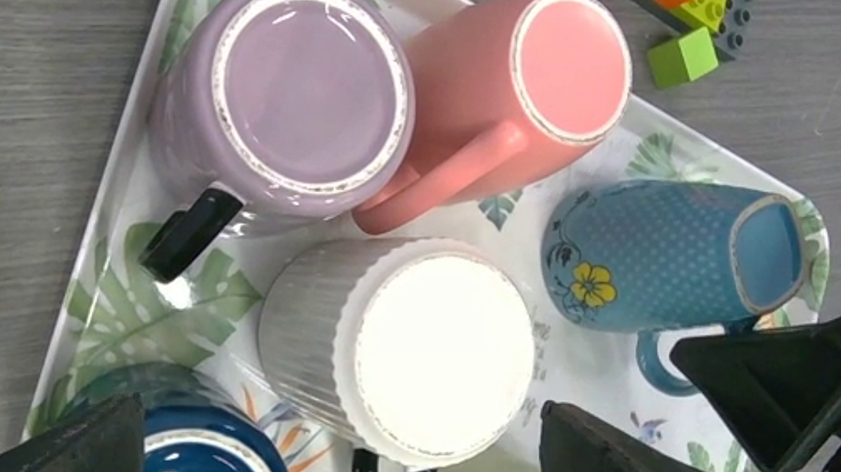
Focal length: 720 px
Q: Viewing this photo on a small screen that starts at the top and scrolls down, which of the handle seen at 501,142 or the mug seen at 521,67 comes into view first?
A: The mug.
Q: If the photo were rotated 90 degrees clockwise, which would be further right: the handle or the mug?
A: The mug.
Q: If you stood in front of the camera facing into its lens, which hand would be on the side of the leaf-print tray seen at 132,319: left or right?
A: Right.
